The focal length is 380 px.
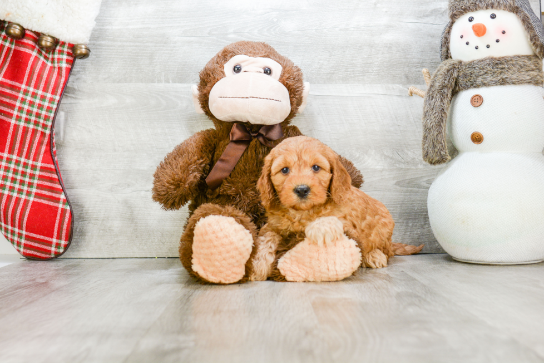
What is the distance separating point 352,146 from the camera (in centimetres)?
119

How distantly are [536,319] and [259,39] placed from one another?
101 centimetres

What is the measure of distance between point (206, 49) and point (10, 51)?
556mm

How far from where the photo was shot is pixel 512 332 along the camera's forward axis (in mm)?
535

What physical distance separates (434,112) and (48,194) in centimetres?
109

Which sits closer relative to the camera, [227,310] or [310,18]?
[227,310]

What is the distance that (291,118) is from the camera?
40.4 inches

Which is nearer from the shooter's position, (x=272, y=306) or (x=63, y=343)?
(x=63, y=343)

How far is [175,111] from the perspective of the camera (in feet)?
3.86

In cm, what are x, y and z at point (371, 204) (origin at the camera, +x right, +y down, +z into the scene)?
(25, 6, 95)

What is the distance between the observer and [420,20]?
1.23 meters

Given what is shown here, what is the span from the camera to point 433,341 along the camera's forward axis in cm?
51

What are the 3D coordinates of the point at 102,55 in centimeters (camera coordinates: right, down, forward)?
(-53, -40, 119)

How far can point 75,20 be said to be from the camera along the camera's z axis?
42.5 inches

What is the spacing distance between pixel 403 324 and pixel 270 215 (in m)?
0.40

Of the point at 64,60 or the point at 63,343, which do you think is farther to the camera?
the point at 64,60

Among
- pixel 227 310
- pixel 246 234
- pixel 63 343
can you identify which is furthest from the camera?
pixel 246 234

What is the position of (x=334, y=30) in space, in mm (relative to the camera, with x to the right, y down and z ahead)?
(199, -485, 1208)

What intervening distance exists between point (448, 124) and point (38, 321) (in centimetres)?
104

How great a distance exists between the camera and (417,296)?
0.71 meters

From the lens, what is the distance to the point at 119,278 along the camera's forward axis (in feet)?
2.99

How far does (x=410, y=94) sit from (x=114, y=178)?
0.95 meters

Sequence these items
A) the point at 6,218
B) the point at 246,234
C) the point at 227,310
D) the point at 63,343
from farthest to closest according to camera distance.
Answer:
the point at 6,218
the point at 246,234
the point at 227,310
the point at 63,343
